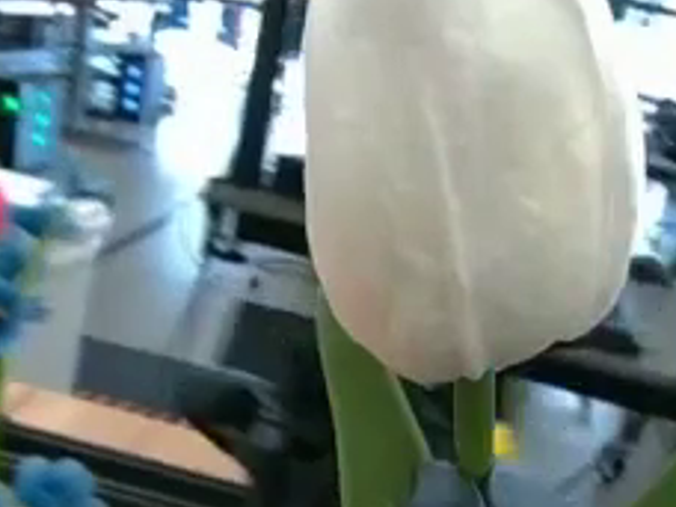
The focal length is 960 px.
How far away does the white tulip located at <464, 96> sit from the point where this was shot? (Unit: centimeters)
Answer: 9.8 centimeters
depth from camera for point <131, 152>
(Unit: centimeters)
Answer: 532.8 centimeters
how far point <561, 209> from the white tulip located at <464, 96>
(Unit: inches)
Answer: 0.6 inches
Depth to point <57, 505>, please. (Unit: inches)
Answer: 12.6 inches
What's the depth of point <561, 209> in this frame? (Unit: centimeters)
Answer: 10.1 centimeters
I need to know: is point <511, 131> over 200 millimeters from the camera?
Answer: No
